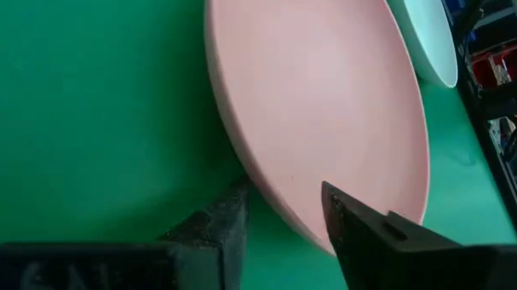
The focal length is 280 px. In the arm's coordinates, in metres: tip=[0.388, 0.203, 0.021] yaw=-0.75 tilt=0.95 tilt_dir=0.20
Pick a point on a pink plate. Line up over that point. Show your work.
Pink plate: at (323, 94)
Going straight down, the gripper lands at: (249, 192)
Gap right in the picture ≈ 0.055 m
Gap up in the picture ≈ 0.067 m
Picture right, in the arm's axes = (cos(yaw), sin(yaw)) = (cos(-0.75), sin(-0.75)) = (0.732, -0.682)
Picture up, in the arm's axes = (-sin(yaw), cos(yaw)) = (0.682, 0.732)
Move = gap right × picture right + gap up × picture up = 0.055 × (0.732, -0.682) + 0.067 × (0.682, 0.732) = (0.086, 0.012) m
Target = tip + move = (0.388, 0.203) + (0.086, 0.012) = (0.474, 0.215) m
Distance to move = √(0.086² + 0.012²) = 0.087 m
Already lined up (within 0.02 m)? 0.087 ≥ 0.02, so no
